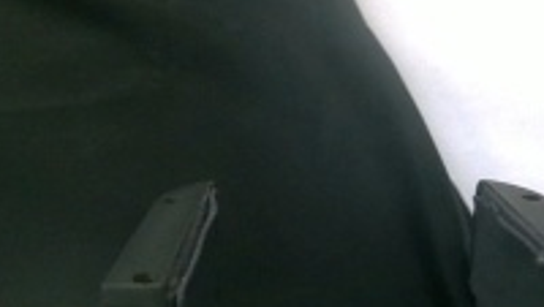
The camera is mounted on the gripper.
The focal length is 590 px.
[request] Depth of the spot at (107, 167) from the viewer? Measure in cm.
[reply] 16.0cm, roughly.
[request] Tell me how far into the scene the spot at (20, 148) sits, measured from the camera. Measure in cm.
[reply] Maybe 16.8cm.
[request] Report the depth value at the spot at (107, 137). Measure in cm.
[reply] 16.7cm.
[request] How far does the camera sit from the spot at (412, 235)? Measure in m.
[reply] It's roughly 0.125m from the lens.
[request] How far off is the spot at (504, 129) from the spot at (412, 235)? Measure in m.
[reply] Straight line: 0.043m.
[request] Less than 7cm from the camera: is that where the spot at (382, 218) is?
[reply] No.
